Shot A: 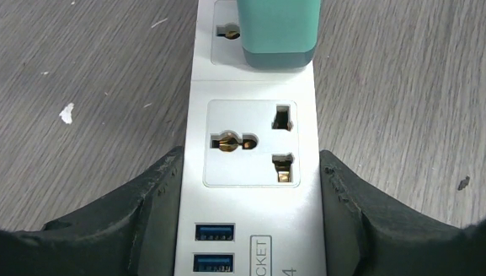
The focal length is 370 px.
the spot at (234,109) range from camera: 14 cm
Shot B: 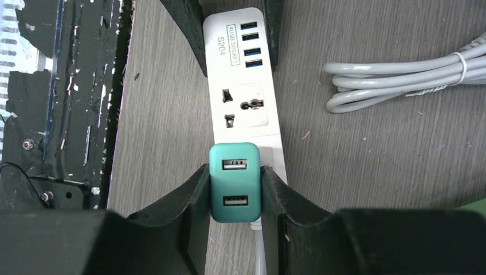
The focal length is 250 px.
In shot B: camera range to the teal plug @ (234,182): 12 cm
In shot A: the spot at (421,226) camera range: 7 cm
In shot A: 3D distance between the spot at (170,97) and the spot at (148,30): 4 cm
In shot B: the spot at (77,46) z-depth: 24 cm
